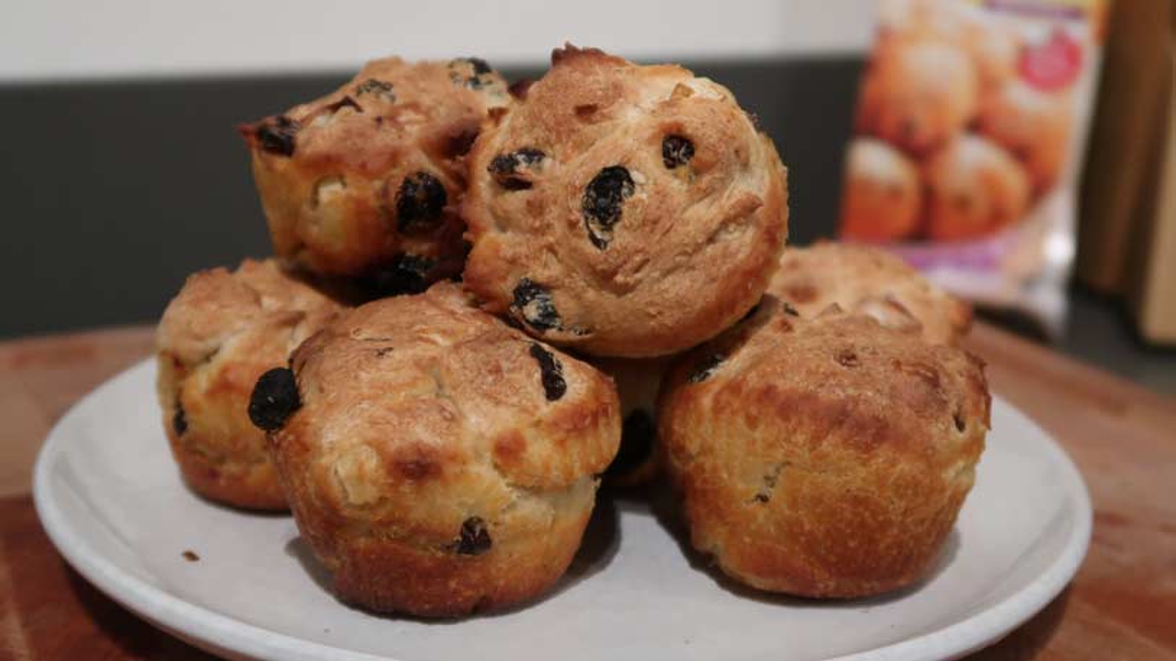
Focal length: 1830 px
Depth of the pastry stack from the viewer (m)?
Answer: 0.383 m.
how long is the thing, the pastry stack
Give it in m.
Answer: Looks like 0.168 m.
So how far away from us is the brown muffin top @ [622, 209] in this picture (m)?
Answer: The camera is 0.371 m from the brown muffin top @ [622, 209].
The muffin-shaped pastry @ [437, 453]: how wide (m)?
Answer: About 0.071 m.
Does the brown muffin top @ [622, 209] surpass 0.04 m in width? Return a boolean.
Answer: true
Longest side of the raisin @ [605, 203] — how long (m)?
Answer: Probably 0.017 m.
